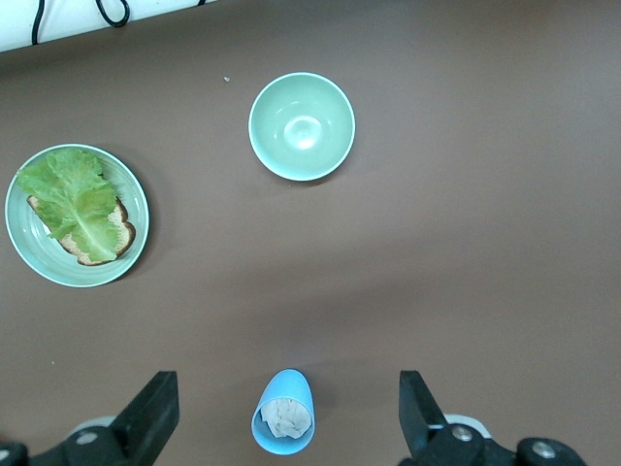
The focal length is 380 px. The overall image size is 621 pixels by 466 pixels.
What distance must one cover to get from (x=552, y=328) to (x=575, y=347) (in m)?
0.047

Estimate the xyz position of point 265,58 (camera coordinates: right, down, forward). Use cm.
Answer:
(-6.7, -24.8, 52.0)

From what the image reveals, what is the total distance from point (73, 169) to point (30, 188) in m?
0.058

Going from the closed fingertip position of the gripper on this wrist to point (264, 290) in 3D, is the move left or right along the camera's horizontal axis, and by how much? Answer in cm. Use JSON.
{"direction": "left", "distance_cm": 6.2}

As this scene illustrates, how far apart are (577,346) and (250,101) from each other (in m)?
0.599

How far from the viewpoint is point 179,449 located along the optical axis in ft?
1.898

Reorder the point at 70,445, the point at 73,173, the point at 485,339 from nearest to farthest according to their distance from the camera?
the point at 70,445 < the point at 73,173 < the point at 485,339

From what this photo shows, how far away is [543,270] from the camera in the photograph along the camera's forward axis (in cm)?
54.6

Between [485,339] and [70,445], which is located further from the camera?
[485,339]

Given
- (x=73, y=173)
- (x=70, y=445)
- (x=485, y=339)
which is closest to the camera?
(x=70, y=445)

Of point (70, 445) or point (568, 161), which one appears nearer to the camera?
point (70, 445)

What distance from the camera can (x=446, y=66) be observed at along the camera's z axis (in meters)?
0.518

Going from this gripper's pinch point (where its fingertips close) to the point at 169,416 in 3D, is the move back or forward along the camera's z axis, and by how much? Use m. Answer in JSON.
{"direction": "back", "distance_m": 0.022}

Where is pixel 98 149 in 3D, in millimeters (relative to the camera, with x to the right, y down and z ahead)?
(-292, -120, 507)

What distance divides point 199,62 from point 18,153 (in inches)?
11.47

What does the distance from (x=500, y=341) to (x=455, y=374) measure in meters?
0.083

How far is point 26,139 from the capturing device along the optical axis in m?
0.533

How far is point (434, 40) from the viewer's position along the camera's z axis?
1.691 feet

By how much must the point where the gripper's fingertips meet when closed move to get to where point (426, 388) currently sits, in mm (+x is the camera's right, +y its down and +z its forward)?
(50, -9, -32)

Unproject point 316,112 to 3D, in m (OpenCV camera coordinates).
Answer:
(0.004, -0.169, 0.508)

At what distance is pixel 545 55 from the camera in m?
0.516

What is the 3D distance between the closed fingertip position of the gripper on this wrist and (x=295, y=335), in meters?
0.403

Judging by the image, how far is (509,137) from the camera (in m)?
0.527

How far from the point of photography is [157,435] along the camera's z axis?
13.1cm

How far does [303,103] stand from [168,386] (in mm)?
435

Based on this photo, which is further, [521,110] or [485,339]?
[485,339]

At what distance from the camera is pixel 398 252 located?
0.545 m
